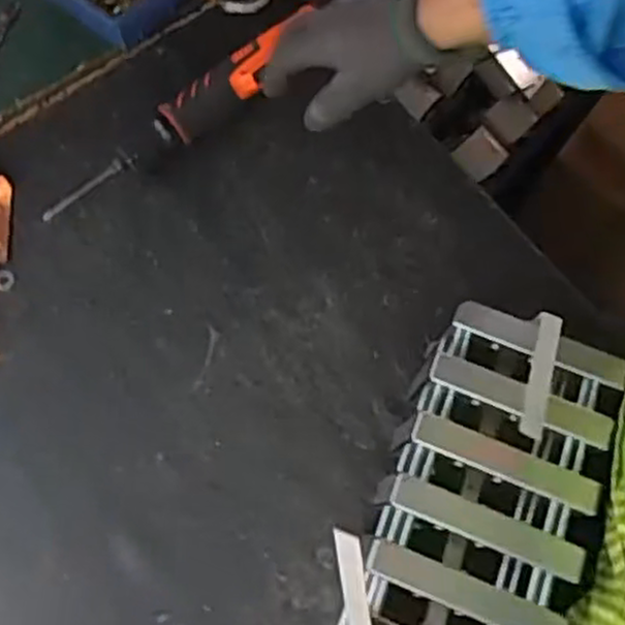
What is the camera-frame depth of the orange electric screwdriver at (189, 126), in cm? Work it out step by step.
Opposite edges: (41, 218), (310, 5)
Physical size across the line of sight ≈ 30.2 cm
Apparent size = √((310 - 41)² + (218 - 5)²) = 343 px
Focal length ≈ 760 px
Distance = focal length × physical size / apparent size = 760 × 30.2 / 343 = 66.9 cm
